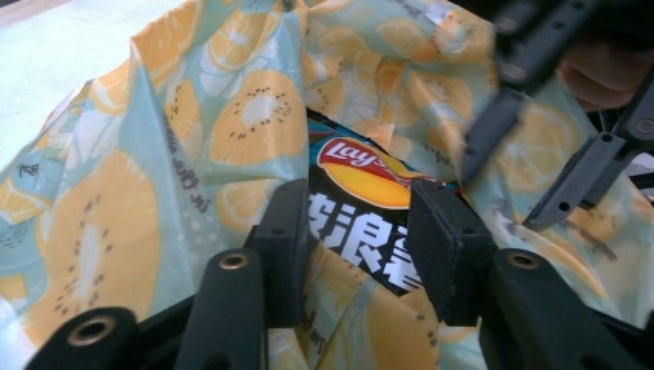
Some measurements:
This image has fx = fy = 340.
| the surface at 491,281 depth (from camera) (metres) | 0.065 |
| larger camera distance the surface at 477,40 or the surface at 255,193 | surface at 477,40 |
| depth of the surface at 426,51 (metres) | 0.166 |
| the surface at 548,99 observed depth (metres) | 0.148 |
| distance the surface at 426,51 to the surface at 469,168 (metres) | 0.068 |
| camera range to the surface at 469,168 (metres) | 0.134 |
